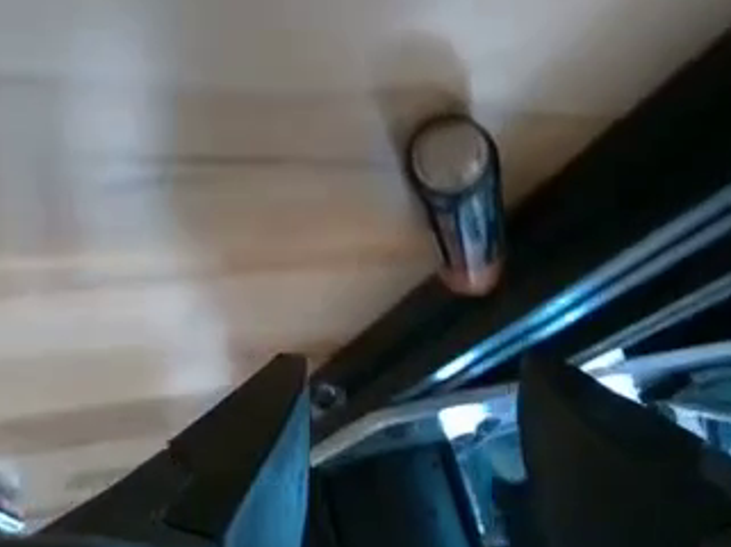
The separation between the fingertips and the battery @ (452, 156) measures 4cm.
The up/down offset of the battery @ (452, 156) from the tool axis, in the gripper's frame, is 3cm up.
